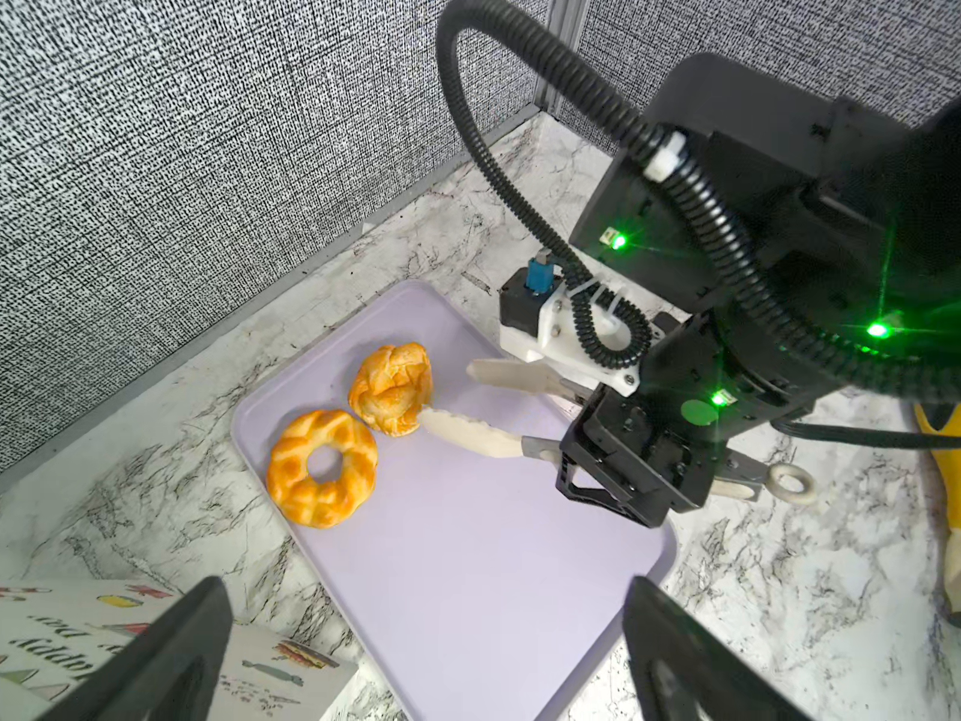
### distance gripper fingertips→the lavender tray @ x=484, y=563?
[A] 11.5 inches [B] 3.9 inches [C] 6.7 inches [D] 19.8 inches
A

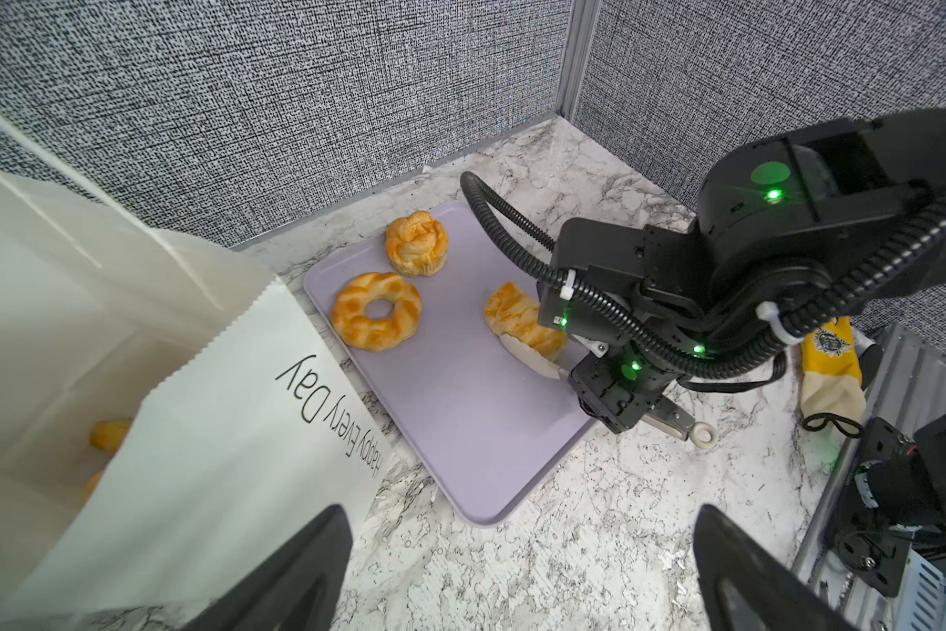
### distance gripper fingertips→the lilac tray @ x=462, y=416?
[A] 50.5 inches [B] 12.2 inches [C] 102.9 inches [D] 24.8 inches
B

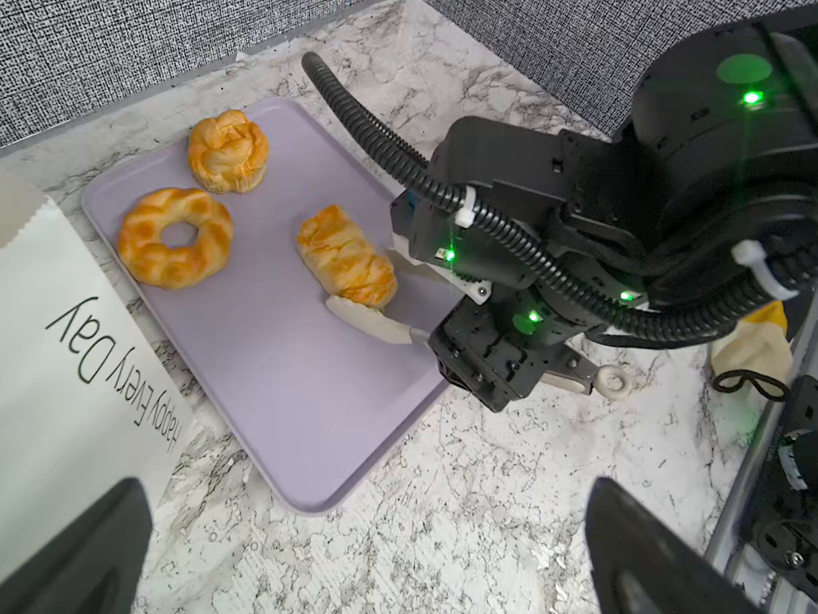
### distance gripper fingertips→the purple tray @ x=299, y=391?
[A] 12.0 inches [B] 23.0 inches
A

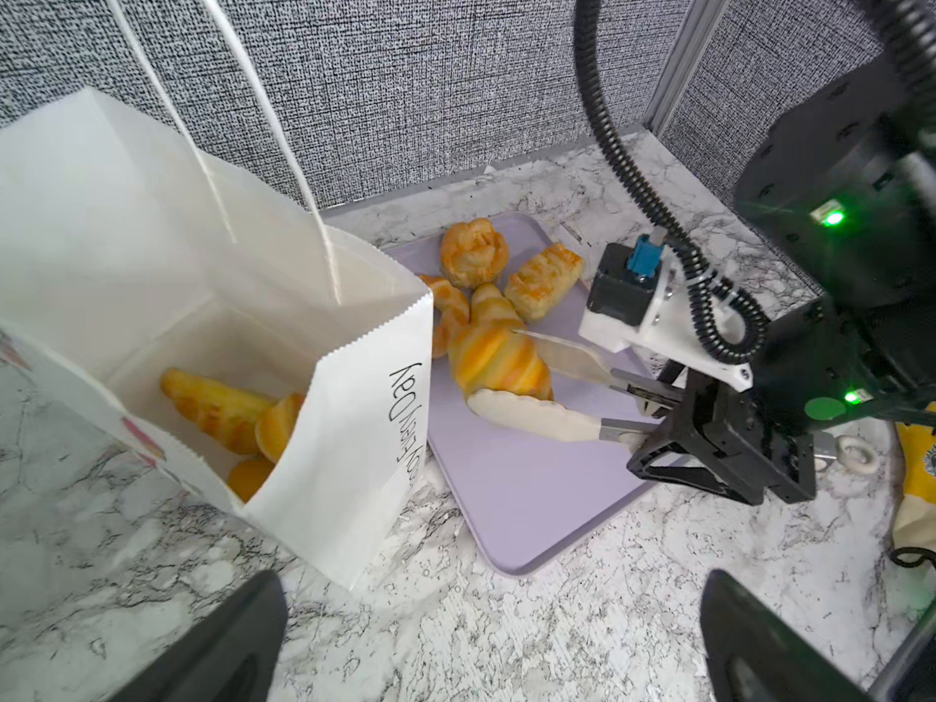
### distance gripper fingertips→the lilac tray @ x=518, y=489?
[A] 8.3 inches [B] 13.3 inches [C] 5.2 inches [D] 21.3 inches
B

